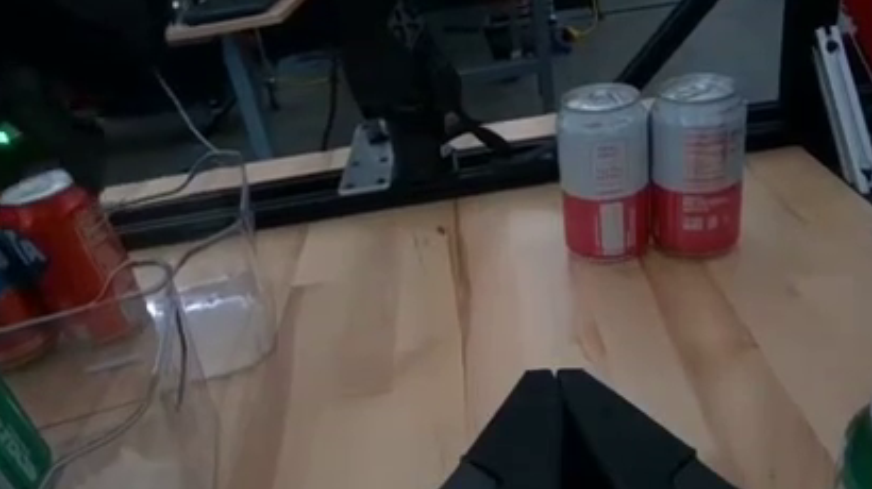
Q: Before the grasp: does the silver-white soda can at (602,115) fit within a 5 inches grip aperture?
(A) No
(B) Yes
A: (B)
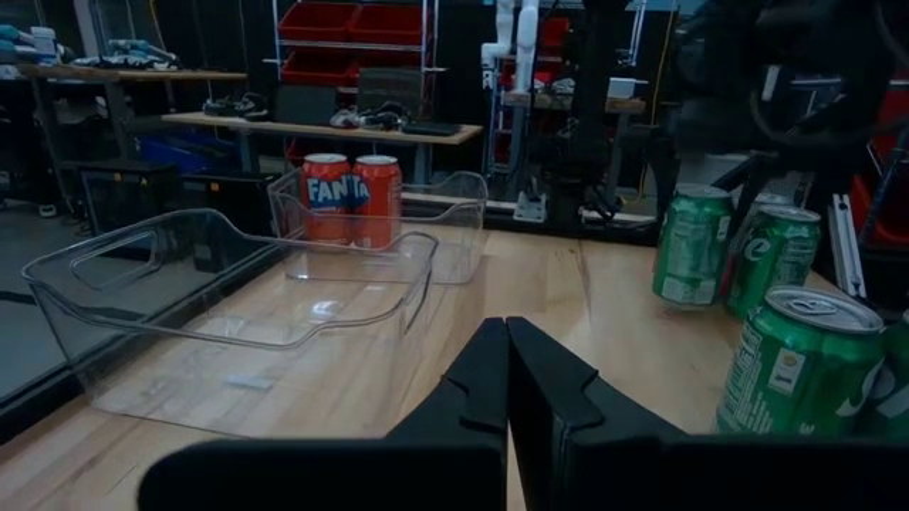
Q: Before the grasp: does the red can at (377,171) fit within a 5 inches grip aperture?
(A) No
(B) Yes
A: (B)
